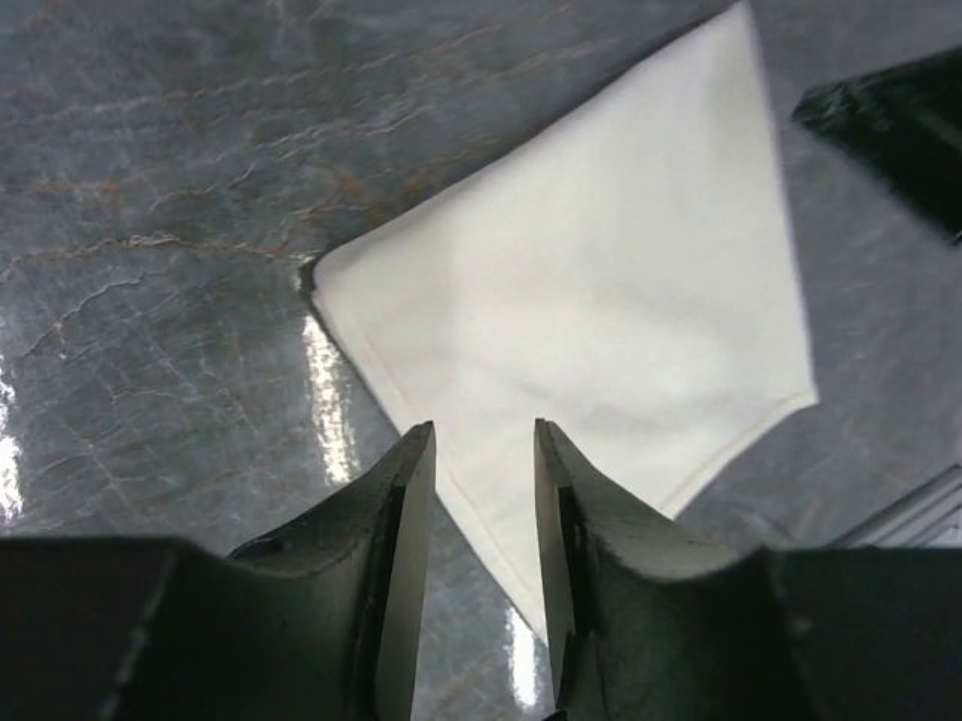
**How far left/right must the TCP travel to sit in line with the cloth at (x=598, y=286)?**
Close to 55 millimeters to the right.

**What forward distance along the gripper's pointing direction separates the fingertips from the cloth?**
Still 131 millimeters.

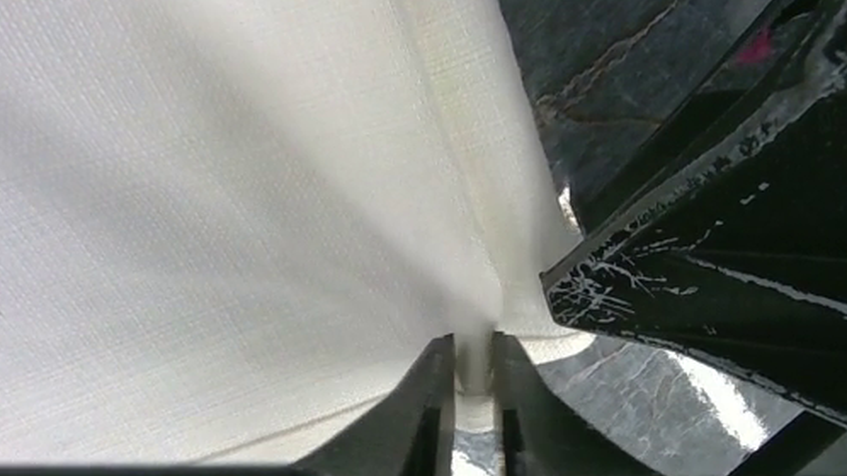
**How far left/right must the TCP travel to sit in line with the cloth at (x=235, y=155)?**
Close to 47 millimeters to the left.

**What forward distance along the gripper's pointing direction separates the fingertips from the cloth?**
Still 21 millimeters.

